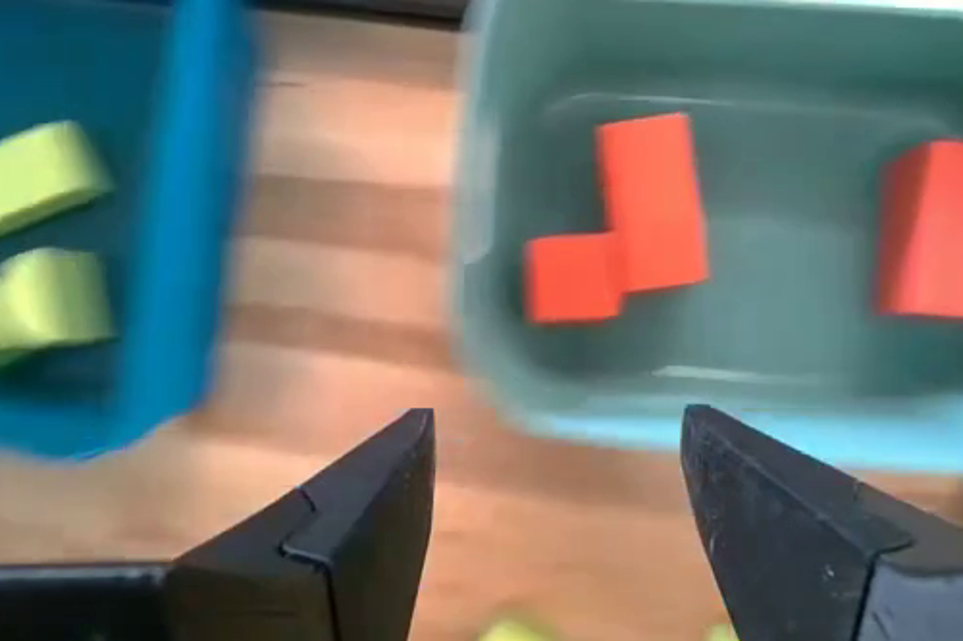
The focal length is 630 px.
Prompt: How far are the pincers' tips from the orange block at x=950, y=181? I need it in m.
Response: From the end effector fingertips to the orange block at x=950, y=181 it is 0.202 metres.

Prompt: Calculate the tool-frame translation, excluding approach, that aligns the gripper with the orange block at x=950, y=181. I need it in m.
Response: In the gripper's own frame, pointing the fingers straight at the orange block at x=950, y=181 calls for a shift of 0.150 metres to the right and 0.025 metres up.

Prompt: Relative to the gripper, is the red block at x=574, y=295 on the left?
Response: No.

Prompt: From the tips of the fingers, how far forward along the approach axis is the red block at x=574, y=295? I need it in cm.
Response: Measured along the approach axis, the fingertips are short of the red block at x=574, y=295 by 11.5 centimetres.

